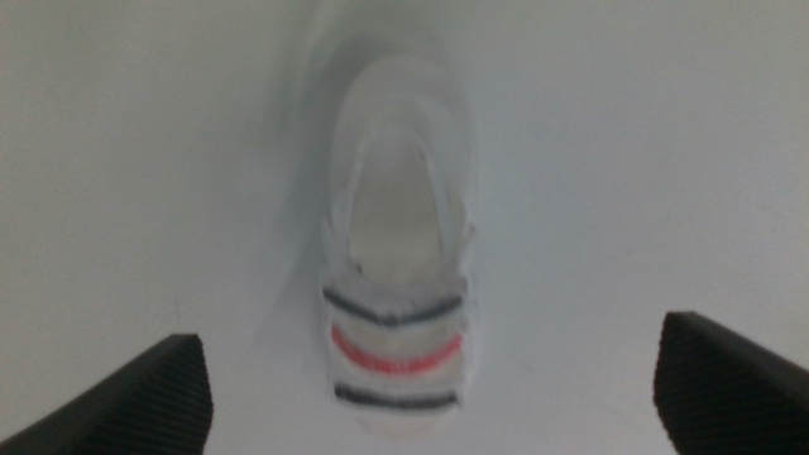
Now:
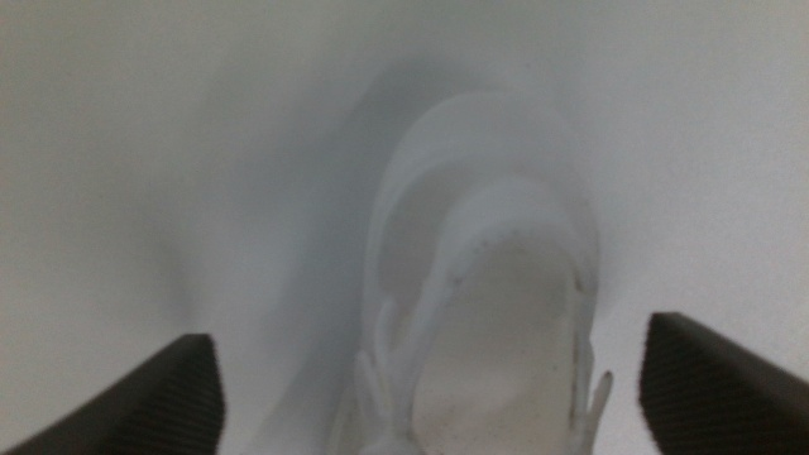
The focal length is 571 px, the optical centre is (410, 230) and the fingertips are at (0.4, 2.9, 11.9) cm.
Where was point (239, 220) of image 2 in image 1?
[251, 161]
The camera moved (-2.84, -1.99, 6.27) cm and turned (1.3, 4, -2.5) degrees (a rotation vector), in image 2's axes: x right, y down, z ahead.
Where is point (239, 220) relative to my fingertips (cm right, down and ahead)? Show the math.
Match in image 1: (251, 161)
Lens distortion: small
Without the rotation = (251, 161) rotated by (-1.3, -4, 2.5) degrees = (211, 165)
Parallax in y = 165 - 220 = -55 px
Pixels from centre = 165 - 230 = -65 px
Depth = (focal length × move down - pixels from centre × move ahead) / parallax = (571 × (-1.99) - (-65) × 6.27) / (-55) = (-1136.29 - (-407.55)) / (-55) = -728.74 / (-55) = 13.2 cm
Right of the camera = (x - centre x) × depth / focal length = (239 - 410) × 13.2 / 571 = -4.0 cm
Down from the camera = (y - centre y) × depth / focal length = (220 - 230) × 13.2 / 571 = -0.2 cm
From the fingertips = (right, down, depth) - fingertips = (-4.0, -0.2, 13.2) - (0.4, 2.9, 11.9) = (-4.4, -3.1, 1.3) cm
Between the fingers? no
